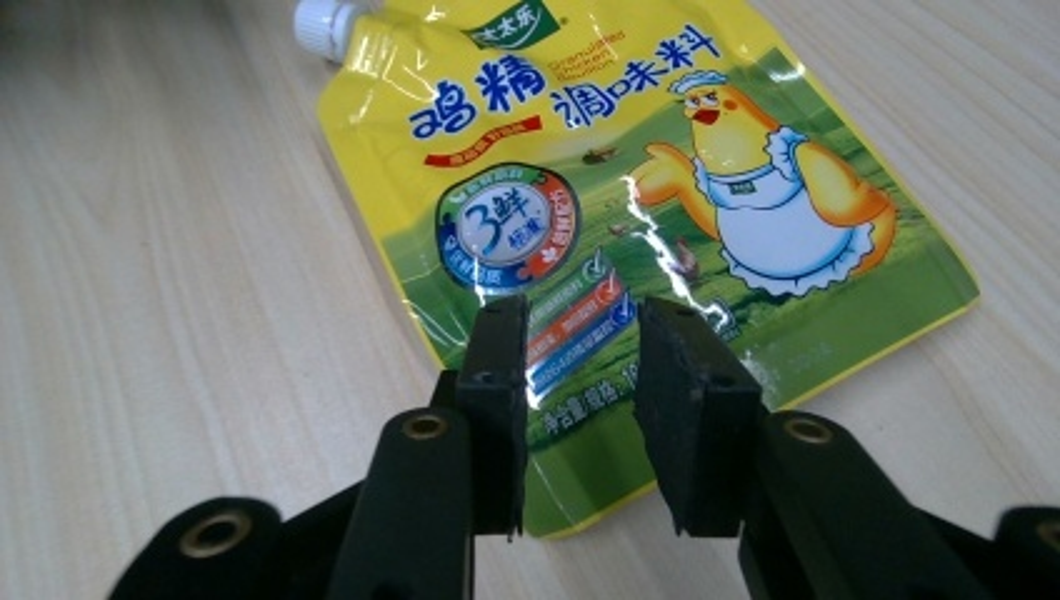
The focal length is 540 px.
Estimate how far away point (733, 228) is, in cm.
14.1
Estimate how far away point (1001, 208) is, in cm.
16.6
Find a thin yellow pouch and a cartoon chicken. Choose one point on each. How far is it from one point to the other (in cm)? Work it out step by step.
Thin yellow pouch: pixel (601, 156), depth: about 15.5 cm
Cartoon chicken: pixel (771, 193), depth: about 14.5 cm
Offset in the image plane: about 4.6 cm
Depth offset = 15.5 - 14.5 = 1.0 cm
Total distance = sqrt(offset in the image plane^2 + depth offset^2) = sqrt(4.6^2 + 1.0^2) = 4.7 cm
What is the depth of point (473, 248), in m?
0.151
